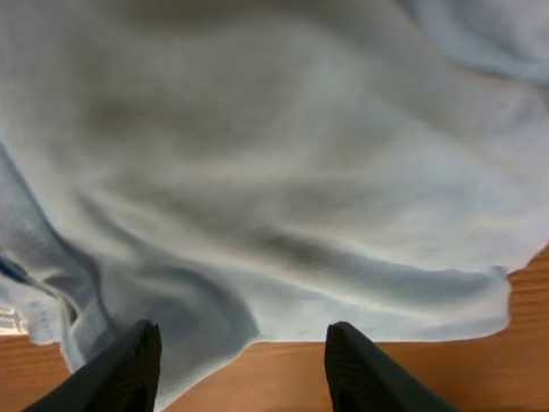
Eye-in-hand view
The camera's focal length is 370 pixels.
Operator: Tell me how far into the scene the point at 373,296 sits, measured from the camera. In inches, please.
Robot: 6.2 in
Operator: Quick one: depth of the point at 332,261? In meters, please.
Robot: 0.150 m
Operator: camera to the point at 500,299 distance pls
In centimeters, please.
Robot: 17.1 cm
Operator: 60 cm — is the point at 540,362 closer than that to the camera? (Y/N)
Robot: Y
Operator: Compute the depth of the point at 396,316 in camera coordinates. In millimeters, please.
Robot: 169 mm
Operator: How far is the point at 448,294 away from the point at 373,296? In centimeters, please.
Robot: 3.3 cm
